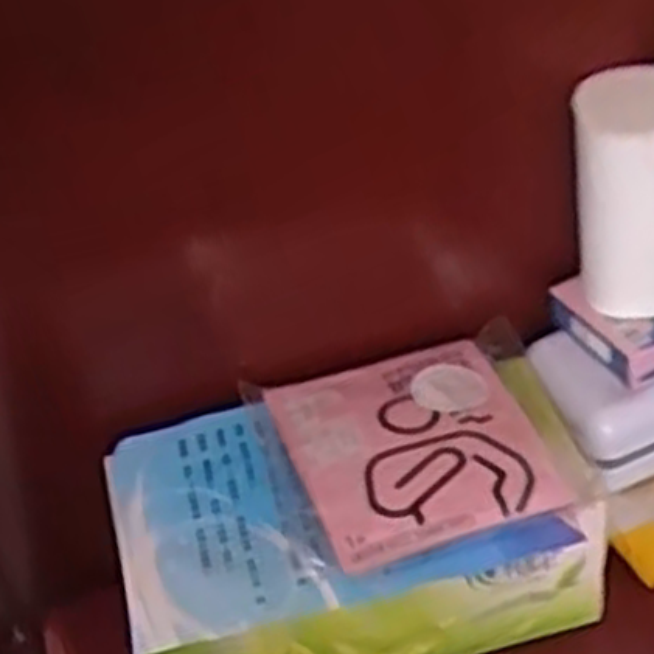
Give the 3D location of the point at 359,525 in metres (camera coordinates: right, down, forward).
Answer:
(0.015, 0.090, 0.544)

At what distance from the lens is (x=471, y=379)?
61.5 centimetres

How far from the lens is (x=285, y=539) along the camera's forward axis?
0.562 m

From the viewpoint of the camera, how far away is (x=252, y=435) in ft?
1.989

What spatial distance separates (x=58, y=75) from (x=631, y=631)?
1.609 ft

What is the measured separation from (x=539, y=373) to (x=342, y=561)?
167mm

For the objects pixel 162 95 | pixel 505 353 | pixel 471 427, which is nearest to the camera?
pixel 471 427

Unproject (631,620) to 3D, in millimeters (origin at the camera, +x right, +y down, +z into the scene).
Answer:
(193, 186, 747)

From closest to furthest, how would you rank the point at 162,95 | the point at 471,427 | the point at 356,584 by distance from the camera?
the point at 356,584
the point at 471,427
the point at 162,95

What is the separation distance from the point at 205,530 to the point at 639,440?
0.743ft

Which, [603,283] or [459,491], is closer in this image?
[459,491]

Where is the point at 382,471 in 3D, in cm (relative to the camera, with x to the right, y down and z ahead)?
(2.6, 6.8, 56.8)

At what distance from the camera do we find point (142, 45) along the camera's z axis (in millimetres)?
672

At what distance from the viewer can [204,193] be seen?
0.849 metres

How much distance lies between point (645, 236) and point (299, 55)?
0.194m

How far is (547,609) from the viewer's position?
601 mm

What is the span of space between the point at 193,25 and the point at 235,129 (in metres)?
0.147

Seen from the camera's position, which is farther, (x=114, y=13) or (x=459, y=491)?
(x=114, y=13)

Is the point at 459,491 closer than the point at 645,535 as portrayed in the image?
Yes

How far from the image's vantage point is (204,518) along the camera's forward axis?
22.80 inches

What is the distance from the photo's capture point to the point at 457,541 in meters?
0.545

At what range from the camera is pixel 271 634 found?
559 millimetres

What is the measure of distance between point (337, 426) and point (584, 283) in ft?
0.483
